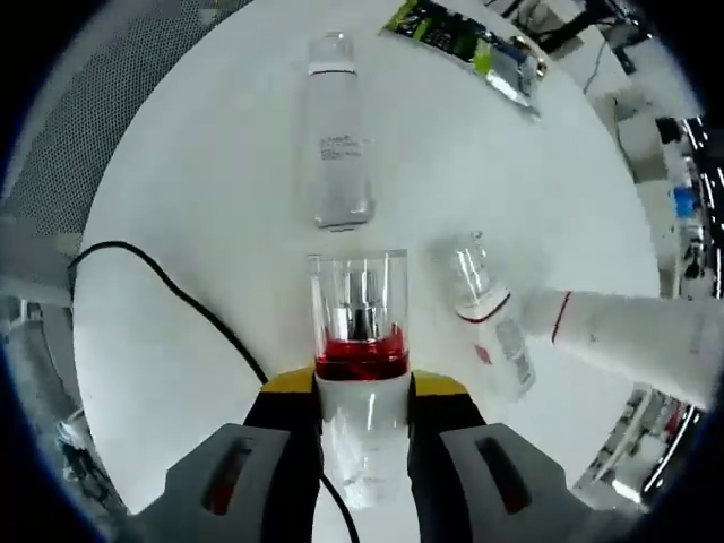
[INFO] the spot at (369, 341) compared to the spot at (286, 115), nearer: the spot at (369, 341)
[INFO] estimated depth of the spot at (273, 137): 11.4 centimeters
[INFO] the spot at (350, 330) camera depth: 8.3 centimeters
